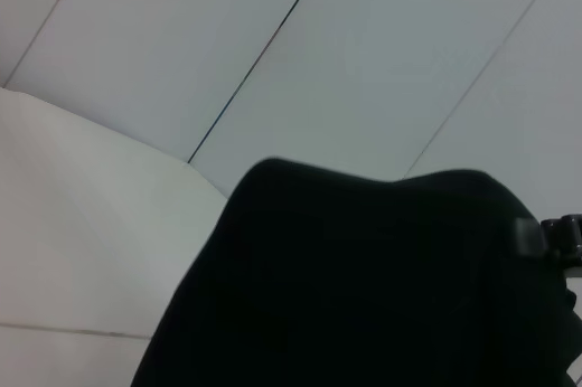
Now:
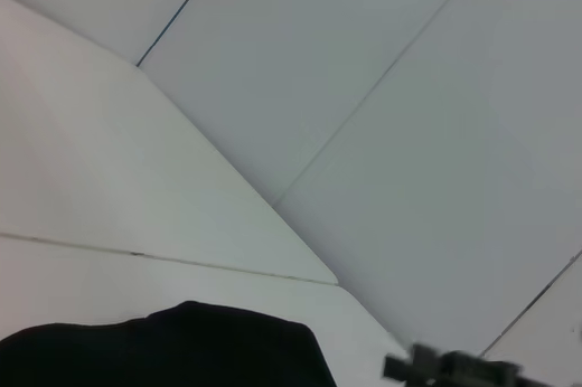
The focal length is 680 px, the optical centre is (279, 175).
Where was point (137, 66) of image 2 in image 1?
[188, 163]
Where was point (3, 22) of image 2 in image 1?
[69, 136]
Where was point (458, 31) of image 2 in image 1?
[486, 110]
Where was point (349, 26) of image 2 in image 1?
[383, 112]
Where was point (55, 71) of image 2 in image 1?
[116, 176]
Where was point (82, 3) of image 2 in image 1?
[136, 112]
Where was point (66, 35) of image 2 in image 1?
[123, 141]
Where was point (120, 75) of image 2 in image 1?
[173, 173]
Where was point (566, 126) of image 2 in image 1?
out of view
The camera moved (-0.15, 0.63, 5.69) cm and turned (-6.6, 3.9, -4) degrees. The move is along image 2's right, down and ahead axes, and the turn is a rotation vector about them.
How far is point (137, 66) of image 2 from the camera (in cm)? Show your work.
In image 1: (188, 163)
Lens distortion: small
Corrected for the turn = (188, 163) rotated by (6.6, -3.9, 4) degrees = (143, 75)
Shift in y = 75 − 66 = 9 px, too small to triangulate
Estimated depth ≈ 119.9 cm
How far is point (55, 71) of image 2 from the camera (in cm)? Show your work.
In image 1: (116, 176)
Lens distortion: small
Corrected for the turn = (116, 176) rotated by (6.6, -3.9, 4) degrees = (68, 83)
Shift in x = 68 − 55 = 13 px
Pixels from centre = 68 − 279 = -211 px
Depth = (focal length × move right − pixels from centre × move ahead) ÷ shift = (680 × (-0.15) − (-211) × 5.69) ÷ 13 = (-102 − (-1200.59)) ÷ 13 = 1098.59 ÷ 13 = 84.5 cm
